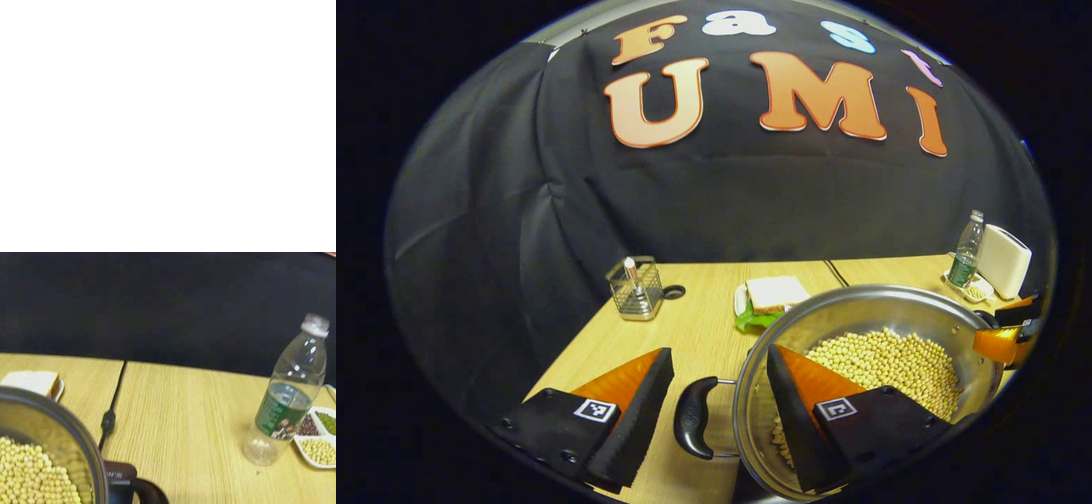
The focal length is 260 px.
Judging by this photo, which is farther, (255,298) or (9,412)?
(255,298)

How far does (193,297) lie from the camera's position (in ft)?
1.814

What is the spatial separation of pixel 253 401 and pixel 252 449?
17.3 centimetres

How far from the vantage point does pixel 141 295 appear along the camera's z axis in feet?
1.761

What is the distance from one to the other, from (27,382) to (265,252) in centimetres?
59.7

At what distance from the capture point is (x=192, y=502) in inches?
10.89

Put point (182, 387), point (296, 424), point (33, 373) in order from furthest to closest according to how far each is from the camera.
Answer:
point (182, 387) > point (33, 373) > point (296, 424)

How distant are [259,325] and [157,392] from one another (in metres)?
0.329

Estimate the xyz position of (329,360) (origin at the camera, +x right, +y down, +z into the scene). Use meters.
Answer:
(0.483, -0.072, 0.646)

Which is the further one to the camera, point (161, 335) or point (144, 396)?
point (161, 335)

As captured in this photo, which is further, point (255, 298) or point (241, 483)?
point (255, 298)

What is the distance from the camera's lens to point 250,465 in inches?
13.48

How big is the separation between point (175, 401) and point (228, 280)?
336 millimetres

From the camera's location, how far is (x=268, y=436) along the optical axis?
0.319 m

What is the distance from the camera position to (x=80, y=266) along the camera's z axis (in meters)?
0.480

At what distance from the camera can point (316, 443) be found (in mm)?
359

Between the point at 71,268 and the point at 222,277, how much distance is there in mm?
330

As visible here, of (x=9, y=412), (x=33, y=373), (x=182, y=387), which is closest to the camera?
(x=9, y=412)

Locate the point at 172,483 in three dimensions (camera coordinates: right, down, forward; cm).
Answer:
(0.9, 15.2, 30.0)

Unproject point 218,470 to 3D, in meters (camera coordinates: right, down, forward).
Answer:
(0.075, 0.144, 0.329)

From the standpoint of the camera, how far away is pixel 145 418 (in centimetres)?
41.1

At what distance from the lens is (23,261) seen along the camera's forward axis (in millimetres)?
460

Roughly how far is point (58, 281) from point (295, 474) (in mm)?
621
